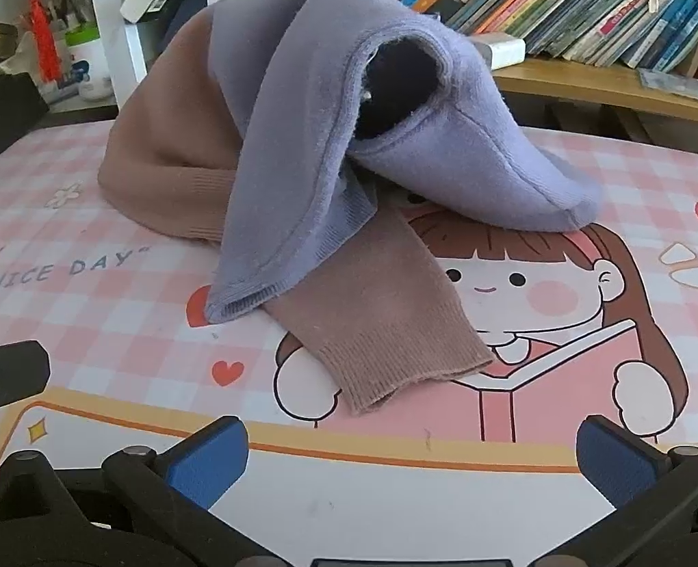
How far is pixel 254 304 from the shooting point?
270 millimetres

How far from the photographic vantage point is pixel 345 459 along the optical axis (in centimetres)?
20.6

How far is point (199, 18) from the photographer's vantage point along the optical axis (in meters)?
0.290

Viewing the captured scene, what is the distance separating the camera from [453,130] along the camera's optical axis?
0.222m

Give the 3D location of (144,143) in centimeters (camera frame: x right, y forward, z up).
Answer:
(-15.3, 34.8, 10.3)

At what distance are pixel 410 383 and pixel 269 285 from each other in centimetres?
9.0

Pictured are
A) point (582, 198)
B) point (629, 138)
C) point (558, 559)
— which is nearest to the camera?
point (558, 559)

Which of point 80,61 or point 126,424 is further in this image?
point 80,61

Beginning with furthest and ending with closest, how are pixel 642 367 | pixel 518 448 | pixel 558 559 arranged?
pixel 642 367
pixel 518 448
pixel 558 559

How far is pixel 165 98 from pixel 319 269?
0.172 meters

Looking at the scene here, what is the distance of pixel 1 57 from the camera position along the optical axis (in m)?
0.562

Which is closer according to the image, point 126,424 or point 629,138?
point 126,424

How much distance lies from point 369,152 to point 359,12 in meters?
0.071

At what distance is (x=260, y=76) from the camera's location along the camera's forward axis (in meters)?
0.265

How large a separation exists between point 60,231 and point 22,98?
34.8 cm

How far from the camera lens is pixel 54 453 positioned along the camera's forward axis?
21.4 cm

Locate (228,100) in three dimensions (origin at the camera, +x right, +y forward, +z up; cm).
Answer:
(-7.5, 29.3, 11.1)

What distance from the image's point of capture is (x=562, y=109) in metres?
0.604

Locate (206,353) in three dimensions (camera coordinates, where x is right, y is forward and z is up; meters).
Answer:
(-0.074, 0.256, -0.036)

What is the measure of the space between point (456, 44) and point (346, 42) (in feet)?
0.146

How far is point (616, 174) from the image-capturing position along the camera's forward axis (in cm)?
36.1

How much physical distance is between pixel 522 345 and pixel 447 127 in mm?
112
